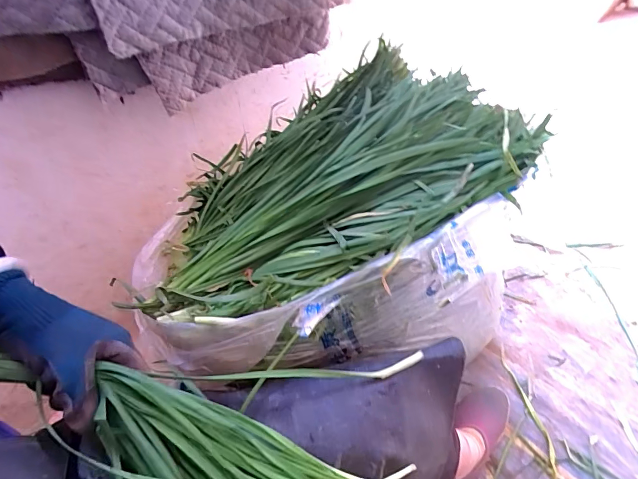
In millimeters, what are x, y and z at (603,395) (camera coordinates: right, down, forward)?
(570, 312, 730)

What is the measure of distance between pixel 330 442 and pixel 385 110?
40.9 cm

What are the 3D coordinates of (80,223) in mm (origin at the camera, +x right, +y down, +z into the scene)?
(-468, -31, 775)

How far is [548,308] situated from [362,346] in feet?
2.146

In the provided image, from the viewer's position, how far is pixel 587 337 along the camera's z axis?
82.7 cm

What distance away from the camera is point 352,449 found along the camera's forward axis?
35.2 cm

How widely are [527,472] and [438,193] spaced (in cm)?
56.8

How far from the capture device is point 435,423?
406mm

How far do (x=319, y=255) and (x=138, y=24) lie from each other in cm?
51.7

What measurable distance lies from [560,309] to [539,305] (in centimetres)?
5.0

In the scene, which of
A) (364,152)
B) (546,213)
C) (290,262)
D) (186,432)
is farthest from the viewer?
(546,213)

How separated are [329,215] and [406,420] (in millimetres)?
237

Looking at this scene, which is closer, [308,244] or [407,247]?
[407,247]

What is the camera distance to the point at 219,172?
0.658m

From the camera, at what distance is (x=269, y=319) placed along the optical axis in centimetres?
38.1

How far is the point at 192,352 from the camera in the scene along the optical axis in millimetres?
401

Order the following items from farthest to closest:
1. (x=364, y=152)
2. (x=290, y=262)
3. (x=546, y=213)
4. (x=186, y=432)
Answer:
1. (x=546, y=213)
2. (x=364, y=152)
3. (x=290, y=262)
4. (x=186, y=432)

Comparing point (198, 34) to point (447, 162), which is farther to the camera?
point (198, 34)

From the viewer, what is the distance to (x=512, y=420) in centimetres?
72.1

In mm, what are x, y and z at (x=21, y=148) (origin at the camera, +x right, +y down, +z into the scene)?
(-494, -152, 662)

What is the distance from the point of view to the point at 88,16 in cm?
57.5

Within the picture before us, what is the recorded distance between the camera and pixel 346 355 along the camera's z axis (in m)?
0.461

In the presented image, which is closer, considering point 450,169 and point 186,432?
point 186,432
